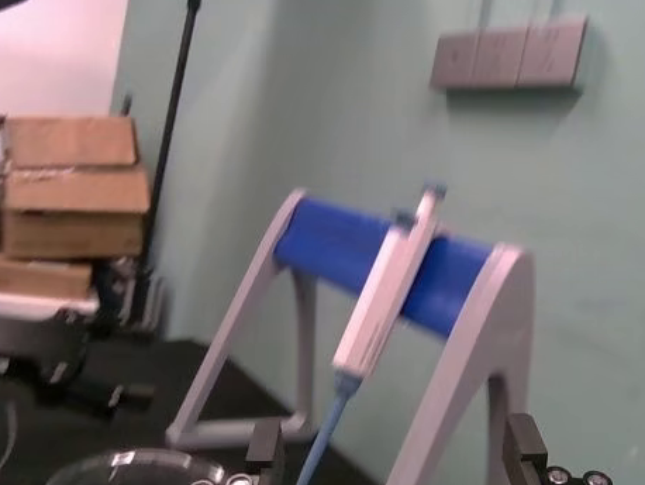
### What's the depth to point [614, 90]? Reply in plain English.
Around 69.1 cm.

### Is point [513, 28] more distant from the camera than 40 cm?
yes

### depth from camera for point [583, 296]
Reply in plain English.
Close to 69.6 cm.

